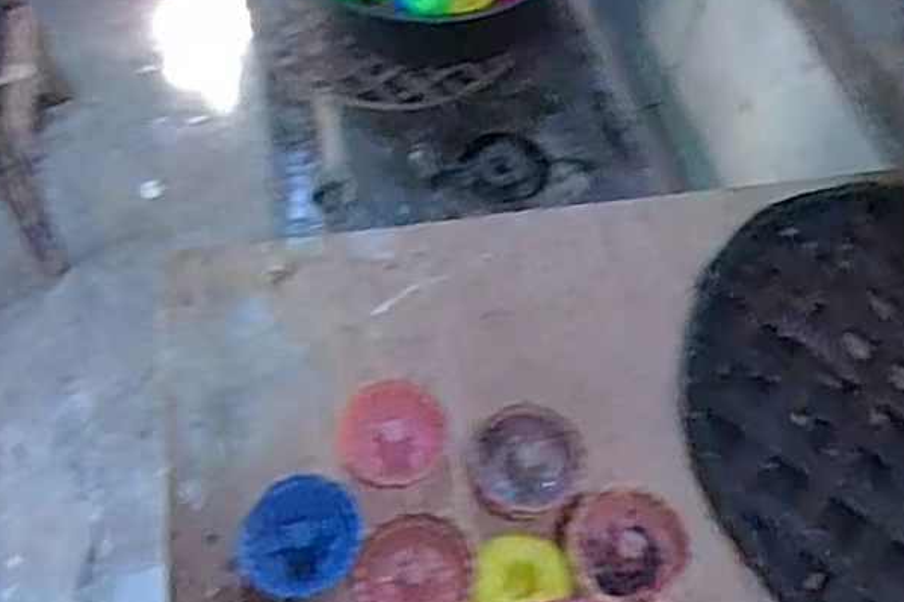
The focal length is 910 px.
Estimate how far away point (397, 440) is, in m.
0.522
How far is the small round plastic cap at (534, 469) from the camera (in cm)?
51.7
